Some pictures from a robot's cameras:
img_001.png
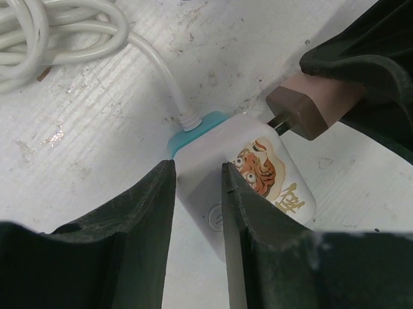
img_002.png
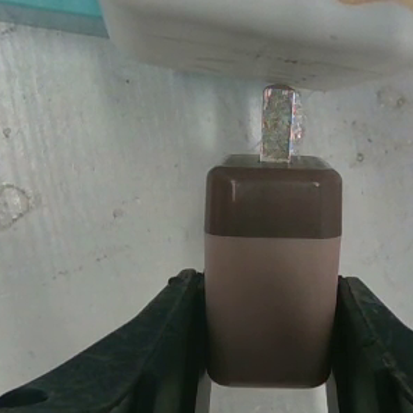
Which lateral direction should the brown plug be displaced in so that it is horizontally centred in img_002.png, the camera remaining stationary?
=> left
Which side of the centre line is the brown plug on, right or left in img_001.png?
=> right
